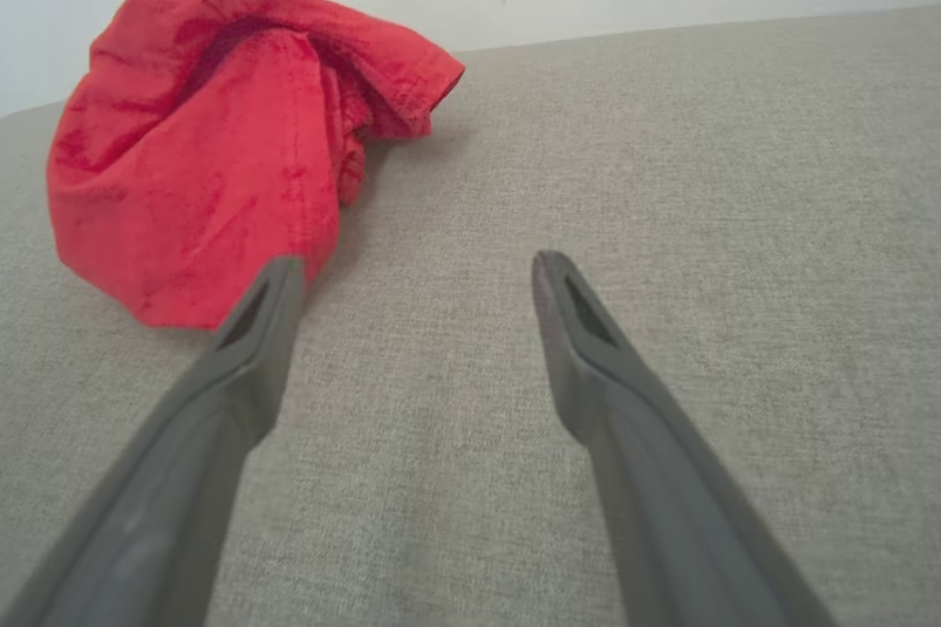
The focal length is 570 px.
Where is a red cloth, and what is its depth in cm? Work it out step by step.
Pixel: (243, 84)
Edges: (106, 292), (326, 1)
Size in pixels = √((326 − 106)² + (292 − 1)²) = 365 px
Real size ≈ 15.4 cm
Depth = focal length × real size / size in pixels = 570 × 15.4 / 365 = 24.0 cm
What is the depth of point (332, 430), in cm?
19.0
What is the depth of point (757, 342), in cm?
18.1
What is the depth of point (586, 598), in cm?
14.1
